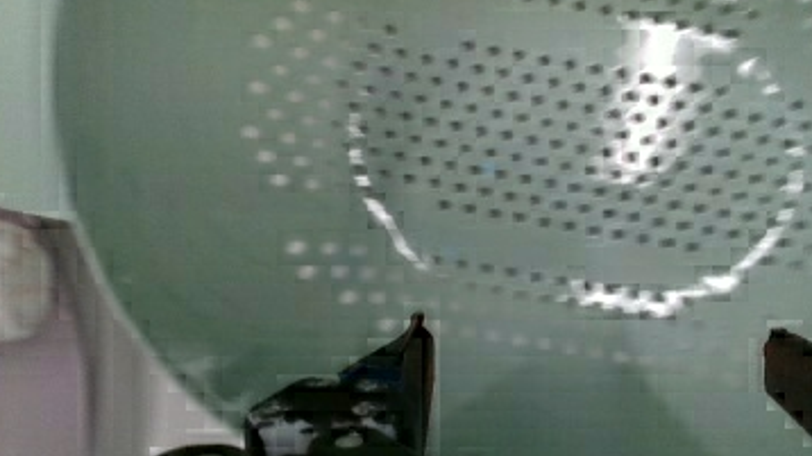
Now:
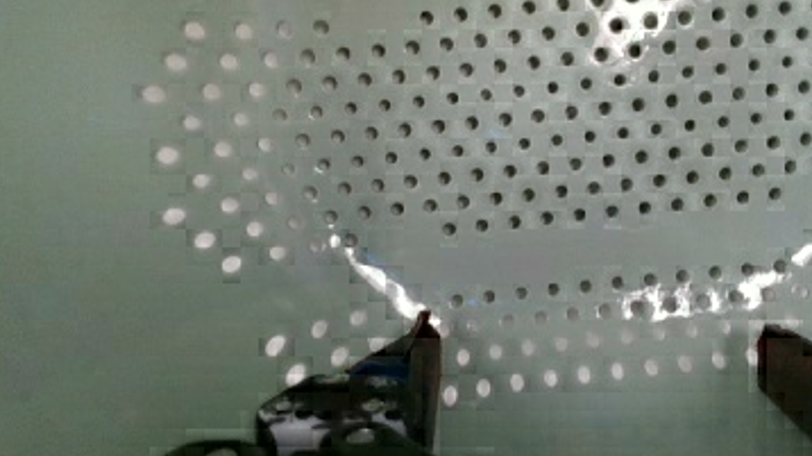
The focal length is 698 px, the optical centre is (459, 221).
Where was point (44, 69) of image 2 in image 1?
out of view
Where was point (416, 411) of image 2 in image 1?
on the gripper
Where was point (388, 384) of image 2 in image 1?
on the gripper
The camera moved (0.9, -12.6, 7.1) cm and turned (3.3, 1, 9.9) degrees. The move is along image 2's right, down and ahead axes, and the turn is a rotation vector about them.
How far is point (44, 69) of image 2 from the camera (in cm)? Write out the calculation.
Same point in image 1: out of view, so can't triangulate
Estimated depth ≈ 17.3 cm
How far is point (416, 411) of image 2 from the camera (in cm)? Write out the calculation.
Same point in image 1: it moves with the camera, so can't triangulate
Estimated depth ≈ 11.8 cm
